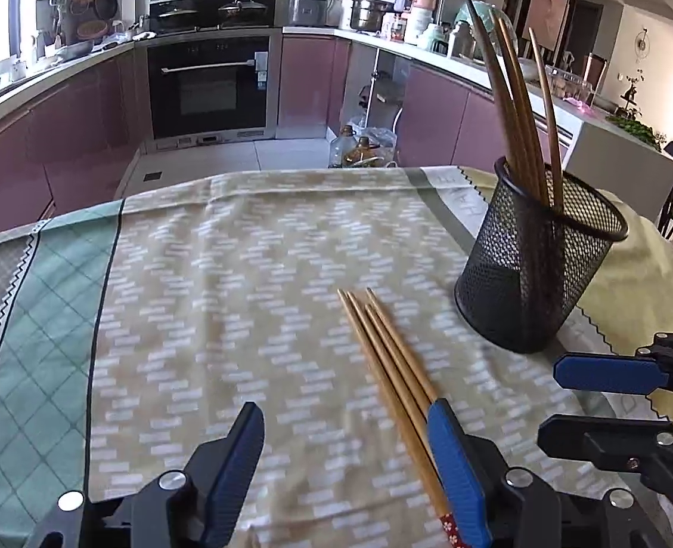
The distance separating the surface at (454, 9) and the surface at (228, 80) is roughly 4.6 ft.
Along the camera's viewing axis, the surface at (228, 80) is 6.6 ft out.
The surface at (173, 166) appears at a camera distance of 6.6 ft.
